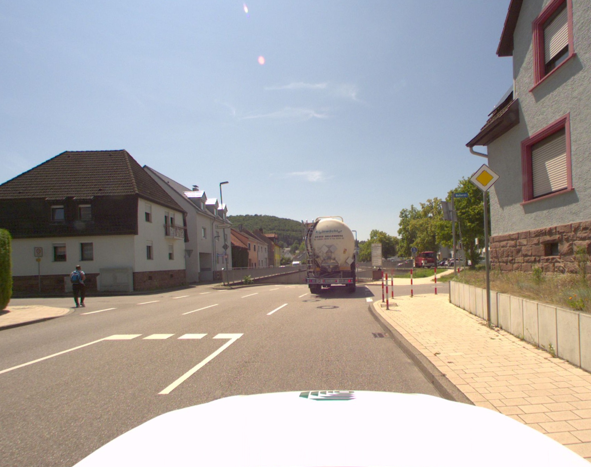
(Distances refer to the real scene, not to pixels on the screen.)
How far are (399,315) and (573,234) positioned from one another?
4321 millimetres

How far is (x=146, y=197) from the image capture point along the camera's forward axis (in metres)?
26.7

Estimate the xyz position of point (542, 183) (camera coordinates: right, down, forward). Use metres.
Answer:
(6.51, -1.27, 8.49)

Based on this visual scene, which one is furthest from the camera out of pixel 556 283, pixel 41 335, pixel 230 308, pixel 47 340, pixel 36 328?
pixel 230 308

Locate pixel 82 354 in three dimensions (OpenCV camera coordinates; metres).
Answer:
(-3.70, 2.11, 6.06)

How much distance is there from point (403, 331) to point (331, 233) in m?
9.73

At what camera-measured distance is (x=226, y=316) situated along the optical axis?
10.2 metres

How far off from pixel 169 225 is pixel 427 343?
2836 centimetres

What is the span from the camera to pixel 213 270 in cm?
4157

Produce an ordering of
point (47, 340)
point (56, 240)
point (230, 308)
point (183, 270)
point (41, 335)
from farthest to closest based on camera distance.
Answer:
point (183, 270)
point (56, 240)
point (230, 308)
point (41, 335)
point (47, 340)

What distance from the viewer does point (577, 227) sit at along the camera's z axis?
6988mm

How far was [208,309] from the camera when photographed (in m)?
12.0

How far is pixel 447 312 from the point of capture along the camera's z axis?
27.2 ft

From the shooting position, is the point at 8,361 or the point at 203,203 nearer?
the point at 8,361

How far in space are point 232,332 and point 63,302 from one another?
1558 cm

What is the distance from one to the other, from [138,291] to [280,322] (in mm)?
18972

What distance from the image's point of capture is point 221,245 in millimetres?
45456

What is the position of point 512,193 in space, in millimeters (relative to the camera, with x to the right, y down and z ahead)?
(6447, -1164, 9636)

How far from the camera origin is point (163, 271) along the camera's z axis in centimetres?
2895

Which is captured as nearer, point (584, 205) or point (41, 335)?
point (584, 205)

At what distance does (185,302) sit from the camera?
585 inches

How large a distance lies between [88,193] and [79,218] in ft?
6.14

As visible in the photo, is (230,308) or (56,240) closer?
(230,308)
